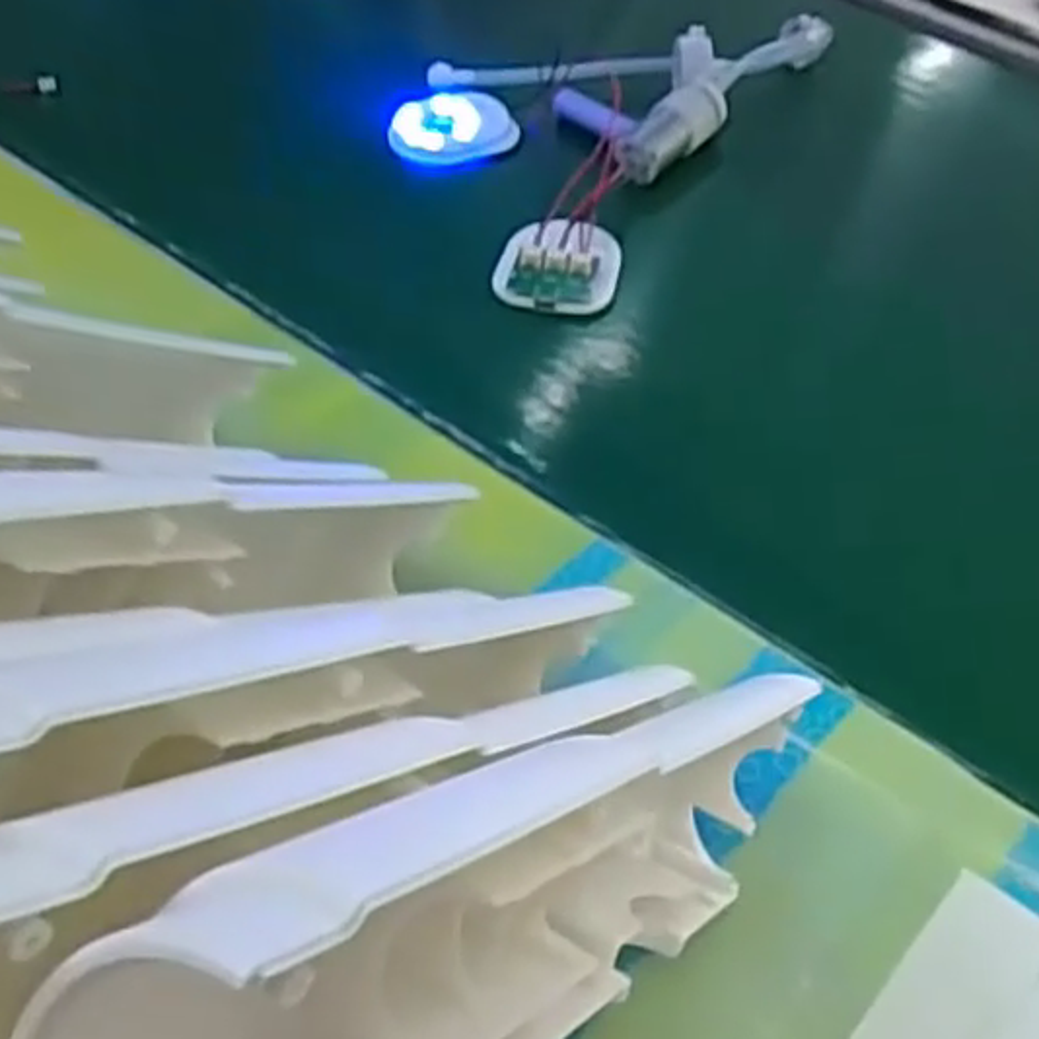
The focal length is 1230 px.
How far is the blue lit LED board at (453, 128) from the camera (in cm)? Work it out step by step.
Edge pixels: (386, 131), (521, 131)
Real span ≈ 6.3 cm
Span in pixels = 521 - 386 = 135 px
Depth = focal length × real span / span in pixels = 1230 × 6.3 / 135 = 57.4 cm
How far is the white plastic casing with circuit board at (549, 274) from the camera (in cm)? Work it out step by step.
Edge pixels: (494, 268), (622, 267)
Real span ≈ 5.3 cm
Span in pixels = √((622 - 494)² + (268 - 267)²) = 128 px
Depth = focal length × real span / span in pixels = 1230 × 5.3 / 128 = 50.9 cm
